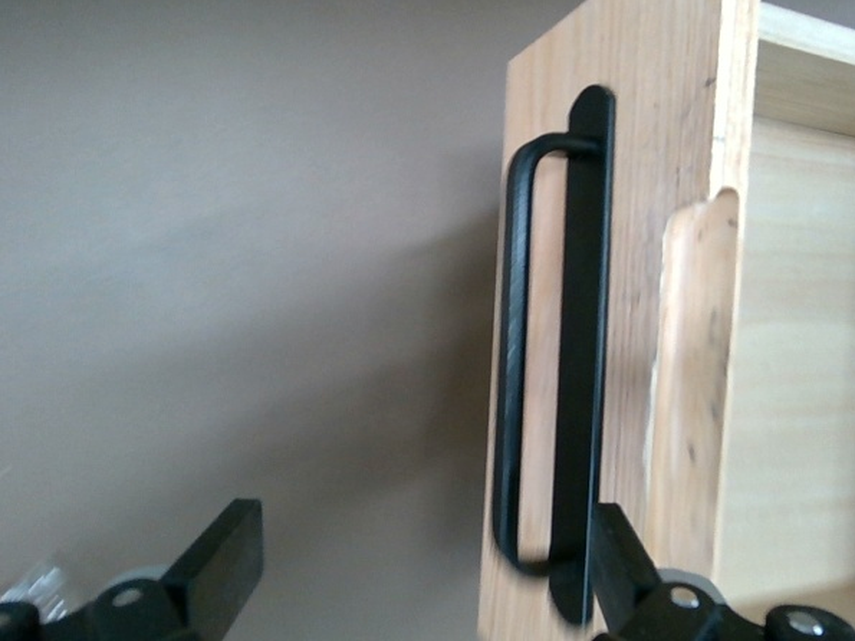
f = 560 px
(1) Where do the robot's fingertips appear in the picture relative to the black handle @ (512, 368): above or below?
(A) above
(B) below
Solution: B
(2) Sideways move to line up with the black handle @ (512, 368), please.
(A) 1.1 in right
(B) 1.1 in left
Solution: A
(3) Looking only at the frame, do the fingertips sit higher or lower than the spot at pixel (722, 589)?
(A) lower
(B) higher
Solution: B
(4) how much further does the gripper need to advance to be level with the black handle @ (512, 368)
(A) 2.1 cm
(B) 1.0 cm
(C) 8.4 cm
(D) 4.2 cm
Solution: A
